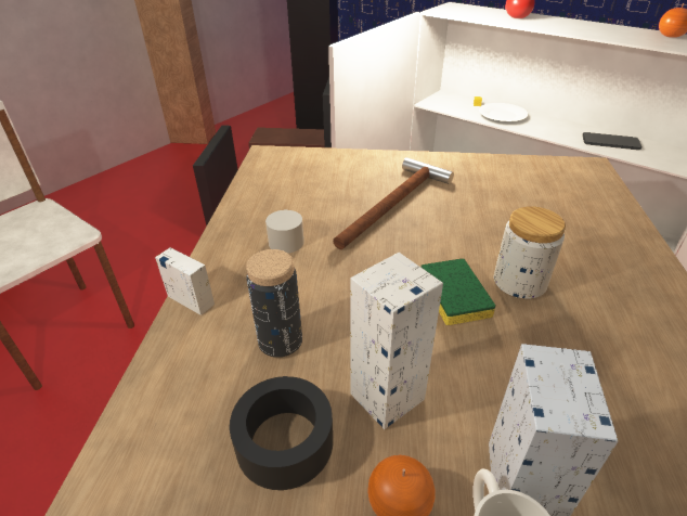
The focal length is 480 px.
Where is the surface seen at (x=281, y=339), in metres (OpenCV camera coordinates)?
(-0.081, 0.106, 0.623)

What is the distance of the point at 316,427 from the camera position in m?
0.515

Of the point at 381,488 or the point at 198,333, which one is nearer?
the point at 381,488

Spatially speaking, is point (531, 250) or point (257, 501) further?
point (531, 250)

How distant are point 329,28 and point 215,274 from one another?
7.275 ft

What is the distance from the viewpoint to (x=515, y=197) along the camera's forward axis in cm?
96.3

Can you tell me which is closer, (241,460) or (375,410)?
(241,460)

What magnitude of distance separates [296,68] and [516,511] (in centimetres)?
270.4

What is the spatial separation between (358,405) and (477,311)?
22.4 cm

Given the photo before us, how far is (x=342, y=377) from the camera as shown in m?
0.624

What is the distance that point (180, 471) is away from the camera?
1.734 ft

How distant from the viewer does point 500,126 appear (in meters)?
1.455

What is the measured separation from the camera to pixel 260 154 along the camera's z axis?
1.123m

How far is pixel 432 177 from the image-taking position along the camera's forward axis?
39.79 inches

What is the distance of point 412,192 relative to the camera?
0.983 meters

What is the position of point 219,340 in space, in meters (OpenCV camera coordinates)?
(-0.174, 0.116, 0.675)

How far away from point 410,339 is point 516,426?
0.125 m

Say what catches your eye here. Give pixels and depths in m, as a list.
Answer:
- cylinder (285, 231): 0.800 m
- jar (274, 301): 0.580 m
- hammer (393, 198): 0.922 m
